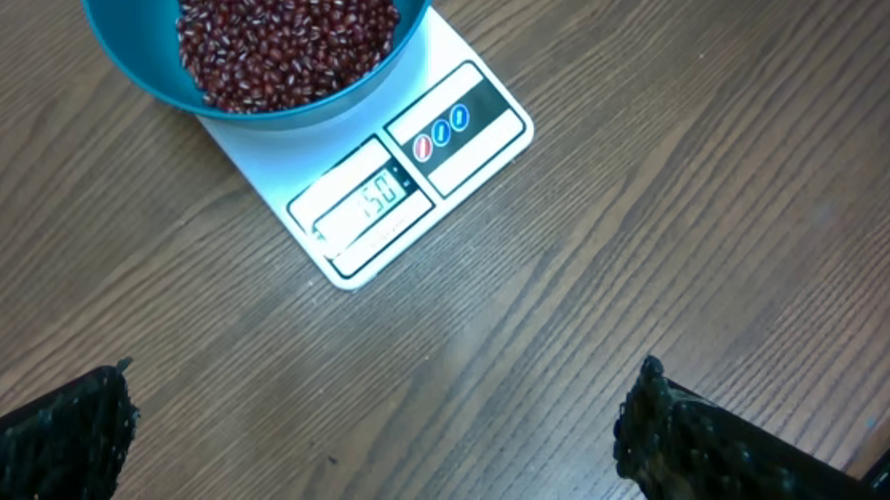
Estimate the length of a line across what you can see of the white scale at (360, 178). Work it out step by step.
Actual size ≈ 15.2 cm
Edges: (273, 209), (471, 47)
Size in pixels = √((471 − 273)² + (209 − 47)²) = 256 px
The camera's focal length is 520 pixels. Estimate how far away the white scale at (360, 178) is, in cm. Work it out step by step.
Depth = focal length × actual size / size in pixels = 520 × 15.2 / 256 = 30.9 cm
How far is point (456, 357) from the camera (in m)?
0.297
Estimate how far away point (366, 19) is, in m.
0.280
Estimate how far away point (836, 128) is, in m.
0.321
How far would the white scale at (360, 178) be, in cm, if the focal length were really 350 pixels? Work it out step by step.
Depth = focal length × actual size / size in pixels = 350 × 15.2 / 256 = 20.8 cm
